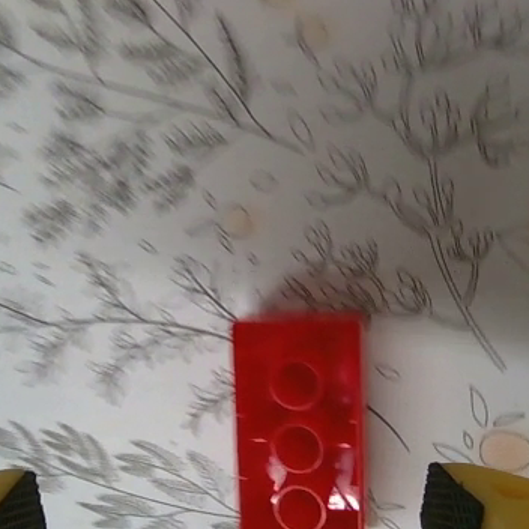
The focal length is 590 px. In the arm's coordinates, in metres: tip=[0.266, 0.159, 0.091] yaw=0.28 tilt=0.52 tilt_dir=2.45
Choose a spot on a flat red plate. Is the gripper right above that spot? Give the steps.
Flat red plate: at (299, 442)
Where the gripper would land: (296, 411)
Error right in the image ≈ 0.001 m
Error up in the image ≈ -0.009 m
Image right, in the arm's axes = (cos(yaw), sin(yaw)) = (cos(0.28), sin(0.28)) = (0.961, 0.276)
Image up, in the arm's axes = (-sin(yaw), cos(yaw)) = (-0.276, 0.961)
Move = error right × image right + error up × image up = 0.001 × (0.961, 0.276) + (-0.009) × (-0.276, 0.961) = (0.003, -0.008) m
Goal = tip + move = (0.266, 0.159) + (0.003, -0.008) = (0.269, 0.151) m
Distance to move = √(0.003² + (-0.008)²) = 0.009 m
Lined up (within 0.02 m)? 0.009 < 0.02, so yes
